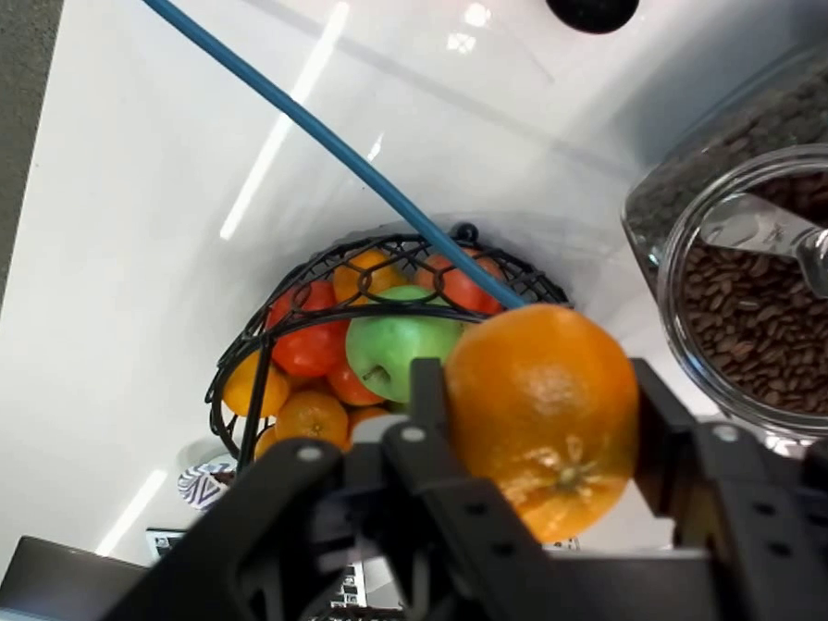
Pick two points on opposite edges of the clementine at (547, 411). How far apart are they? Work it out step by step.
Physical span ≈ 5.0 cm
Endpoints: (468, 331), (623, 488)
Apparent span = √((623 − 468)² + (488 − 331)²) = 221 px
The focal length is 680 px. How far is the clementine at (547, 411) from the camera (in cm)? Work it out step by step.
Distance = focal length × physical span / apparent span = 680 × 5.0 / 221 = 15.4 cm
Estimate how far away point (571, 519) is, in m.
0.150
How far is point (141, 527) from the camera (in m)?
0.975
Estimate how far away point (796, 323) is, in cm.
37.0
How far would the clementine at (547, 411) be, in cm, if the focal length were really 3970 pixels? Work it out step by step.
Distance = focal length × physical span / apparent span = 3970 × 5.0 / 221 = 89.8 cm
